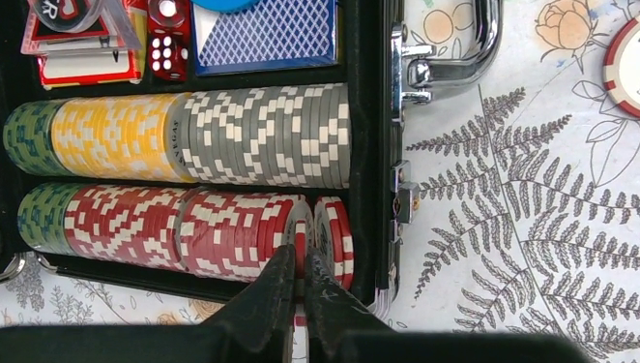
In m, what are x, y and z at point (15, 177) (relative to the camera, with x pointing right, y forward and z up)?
(-0.163, 0.216, 0.002)

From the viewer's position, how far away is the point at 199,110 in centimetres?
16.5

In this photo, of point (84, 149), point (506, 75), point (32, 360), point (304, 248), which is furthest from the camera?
point (84, 149)

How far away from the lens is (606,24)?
0.151 m

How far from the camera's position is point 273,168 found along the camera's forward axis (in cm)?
15.7

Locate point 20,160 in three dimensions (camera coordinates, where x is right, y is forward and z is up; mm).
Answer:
(-153, 206, 11)

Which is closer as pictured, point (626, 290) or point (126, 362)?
point (126, 362)

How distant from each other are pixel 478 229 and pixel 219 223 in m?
0.108

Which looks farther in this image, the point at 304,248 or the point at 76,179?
the point at 76,179

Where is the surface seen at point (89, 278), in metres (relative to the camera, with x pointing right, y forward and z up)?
(-0.126, 0.219, -0.053)

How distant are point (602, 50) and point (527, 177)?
0.051m

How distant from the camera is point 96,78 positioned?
7.90 inches

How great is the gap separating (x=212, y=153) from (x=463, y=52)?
0.350 ft

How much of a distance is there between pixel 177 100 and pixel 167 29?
0.035m

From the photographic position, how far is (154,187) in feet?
0.652

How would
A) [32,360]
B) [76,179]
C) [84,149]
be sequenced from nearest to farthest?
[32,360]
[84,149]
[76,179]

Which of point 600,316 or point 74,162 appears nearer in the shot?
point 600,316

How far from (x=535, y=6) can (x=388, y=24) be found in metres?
0.059

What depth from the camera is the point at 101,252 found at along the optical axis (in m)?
0.196

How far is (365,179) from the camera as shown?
0.488 feet

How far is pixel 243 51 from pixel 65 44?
0.093 meters

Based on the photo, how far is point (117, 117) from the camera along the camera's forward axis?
0.586ft

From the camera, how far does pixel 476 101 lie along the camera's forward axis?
170 millimetres
